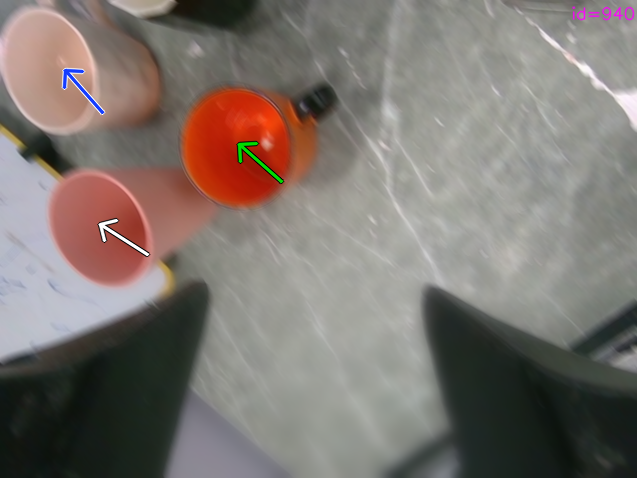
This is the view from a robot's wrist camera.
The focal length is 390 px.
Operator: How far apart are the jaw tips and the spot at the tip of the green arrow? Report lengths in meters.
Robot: roughly 0.243 metres
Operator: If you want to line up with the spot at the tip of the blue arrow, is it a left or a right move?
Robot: left
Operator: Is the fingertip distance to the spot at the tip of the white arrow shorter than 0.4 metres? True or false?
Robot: true
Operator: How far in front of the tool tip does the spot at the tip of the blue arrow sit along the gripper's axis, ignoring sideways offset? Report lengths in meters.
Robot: roughly 0.245 metres
